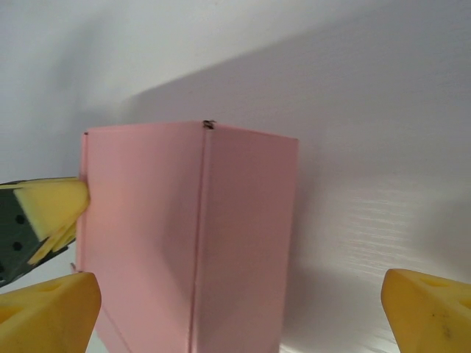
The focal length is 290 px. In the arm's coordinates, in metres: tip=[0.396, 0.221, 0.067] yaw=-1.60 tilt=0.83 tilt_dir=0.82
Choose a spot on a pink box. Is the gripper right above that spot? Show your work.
Pink box: at (184, 234)
Where the gripper would land: (240, 285)
Offset right in the picture ≈ -0.013 m
Offset up in the picture ≈ 0.018 m
Picture right, in the arm's axes = (cos(yaw), sin(yaw)) = (cos(-1.60), sin(-1.60)) = (-0.029, -1.000)
Picture up, in the arm's axes = (-sin(yaw), cos(yaw)) = (1.000, -0.029)
Move = offset right × picture right + offset up × picture up = -0.013 × (-0.029, -1.000) + 0.018 × (1.000, -0.029) = (0.018, 0.012) m
Goal = tip + move = (0.396, 0.221) + (0.018, 0.012) = (0.414, 0.233) m
Length of the move = √(0.018² + 0.012²) = 0.022 m
Lined up (within 0.02 m)? 0.022 ≥ 0.02, so no
